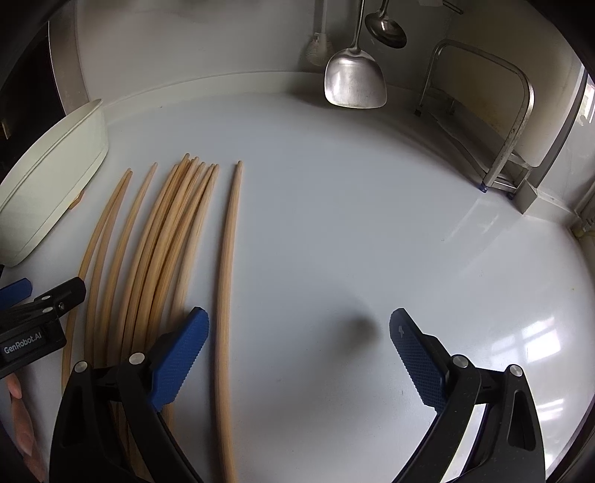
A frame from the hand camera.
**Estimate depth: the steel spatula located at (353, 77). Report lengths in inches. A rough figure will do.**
The steel spatula located at (353, 77) sits about 9 in away.

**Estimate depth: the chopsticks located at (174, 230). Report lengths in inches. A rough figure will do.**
The chopsticks located at (174, 230) sits about 6 in away.

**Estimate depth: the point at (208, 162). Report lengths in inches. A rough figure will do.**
The point at (208, 162) sits about 8 in away.

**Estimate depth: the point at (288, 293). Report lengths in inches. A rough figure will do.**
The point at (288, 293) sits about 5 in away.

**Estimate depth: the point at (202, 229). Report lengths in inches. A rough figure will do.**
The point at (202, 229) sits about 6 in away.

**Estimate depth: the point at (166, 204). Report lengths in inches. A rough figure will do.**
The point at (166, 204) sits about 6 in away.

